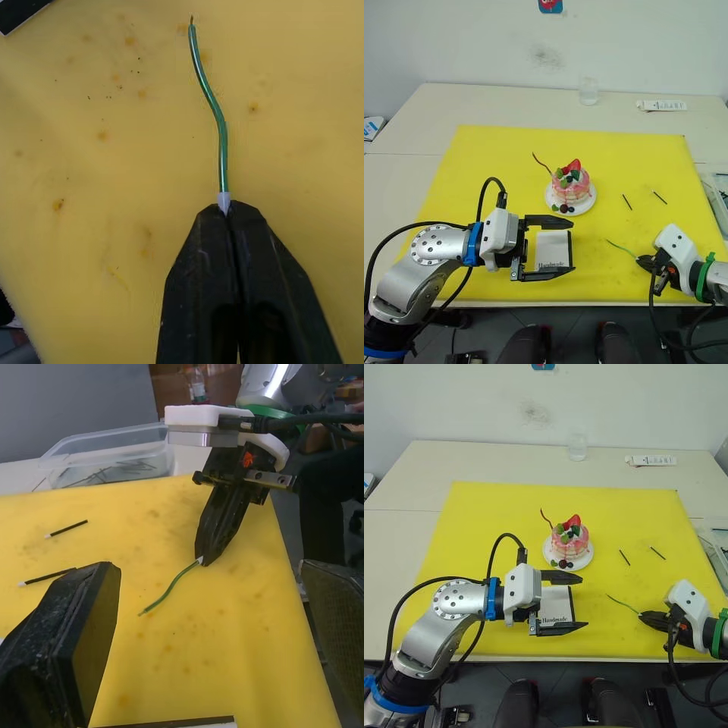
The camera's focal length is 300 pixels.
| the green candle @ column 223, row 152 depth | 10.3 cm |
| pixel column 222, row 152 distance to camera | 10.2 cm |
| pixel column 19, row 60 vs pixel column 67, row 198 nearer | pixel column 67, row 198 |
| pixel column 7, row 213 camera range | 10.7 cm |
